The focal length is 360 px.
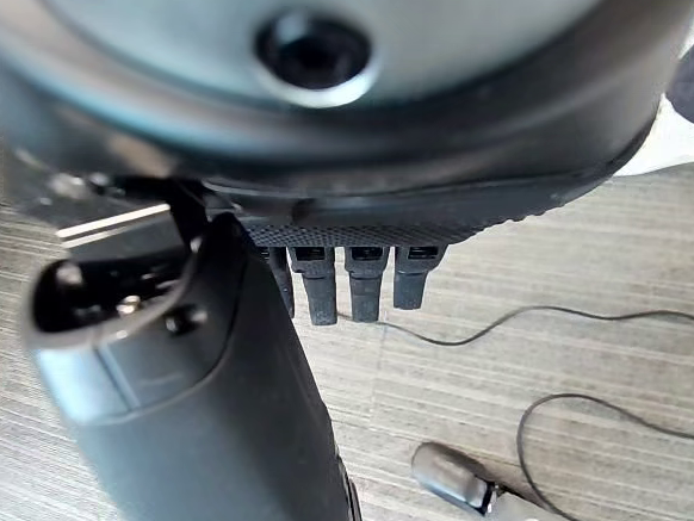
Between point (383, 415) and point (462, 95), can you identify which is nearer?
point (462, 95)

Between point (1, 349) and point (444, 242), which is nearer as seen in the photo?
point (444, 242)

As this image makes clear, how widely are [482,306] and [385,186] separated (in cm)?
63.9

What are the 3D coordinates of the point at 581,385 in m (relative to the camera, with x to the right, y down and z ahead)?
(0.381, 0.204, 0.586)

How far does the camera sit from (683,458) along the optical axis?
0.541 m

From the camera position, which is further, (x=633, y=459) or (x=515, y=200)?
(x=633, y=459)

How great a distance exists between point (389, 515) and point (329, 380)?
243 mm

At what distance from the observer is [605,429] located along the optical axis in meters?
0.574

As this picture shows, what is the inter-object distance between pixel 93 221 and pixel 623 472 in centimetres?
76.5

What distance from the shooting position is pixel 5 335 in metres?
0.875

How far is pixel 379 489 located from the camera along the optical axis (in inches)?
24.58

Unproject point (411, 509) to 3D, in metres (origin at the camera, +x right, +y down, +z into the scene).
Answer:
(0.111, 0.426, 0.611)

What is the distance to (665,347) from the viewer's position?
1.902 ft

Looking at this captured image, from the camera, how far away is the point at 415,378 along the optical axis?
651 mm

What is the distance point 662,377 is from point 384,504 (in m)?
0.498

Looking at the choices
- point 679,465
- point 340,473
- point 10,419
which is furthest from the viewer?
point 10,419

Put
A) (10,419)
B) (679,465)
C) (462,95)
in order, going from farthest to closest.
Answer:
(10,419) → (679,465) → (462,95)

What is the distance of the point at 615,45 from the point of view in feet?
0.151

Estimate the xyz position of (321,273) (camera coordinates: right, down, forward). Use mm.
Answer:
(-10, 5, 147)

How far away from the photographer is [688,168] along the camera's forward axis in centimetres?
62.5

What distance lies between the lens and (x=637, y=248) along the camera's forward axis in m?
0.613

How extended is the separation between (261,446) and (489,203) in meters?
0.060

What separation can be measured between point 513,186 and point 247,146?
0.150ft
